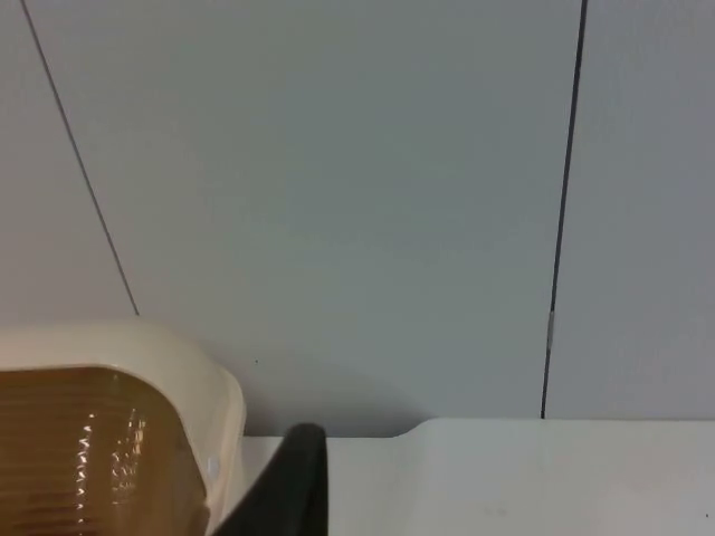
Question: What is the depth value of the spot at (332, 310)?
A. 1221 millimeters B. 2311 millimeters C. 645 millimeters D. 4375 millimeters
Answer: C

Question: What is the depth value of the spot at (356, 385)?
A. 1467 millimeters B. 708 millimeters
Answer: B

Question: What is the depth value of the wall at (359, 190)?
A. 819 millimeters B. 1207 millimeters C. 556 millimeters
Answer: C

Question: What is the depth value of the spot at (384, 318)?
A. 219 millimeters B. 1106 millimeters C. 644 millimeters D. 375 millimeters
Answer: C

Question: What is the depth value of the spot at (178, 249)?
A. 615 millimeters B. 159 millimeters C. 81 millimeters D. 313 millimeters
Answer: A

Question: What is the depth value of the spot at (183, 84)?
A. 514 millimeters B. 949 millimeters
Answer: A

